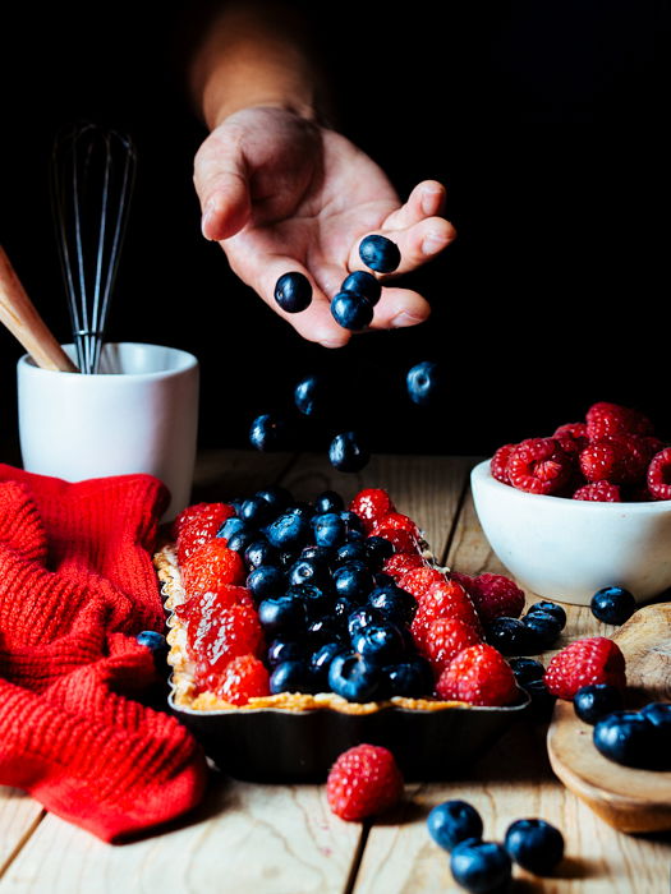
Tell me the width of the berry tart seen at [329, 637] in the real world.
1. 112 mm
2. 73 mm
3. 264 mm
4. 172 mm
1
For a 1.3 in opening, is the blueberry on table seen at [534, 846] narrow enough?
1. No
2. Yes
2
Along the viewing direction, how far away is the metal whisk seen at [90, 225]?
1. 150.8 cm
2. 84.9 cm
2
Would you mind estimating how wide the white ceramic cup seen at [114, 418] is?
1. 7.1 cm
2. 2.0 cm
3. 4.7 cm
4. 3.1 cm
1
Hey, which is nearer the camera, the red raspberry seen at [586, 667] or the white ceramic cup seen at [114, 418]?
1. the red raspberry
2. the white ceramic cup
1
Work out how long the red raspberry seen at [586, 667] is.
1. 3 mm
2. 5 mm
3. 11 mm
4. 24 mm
4
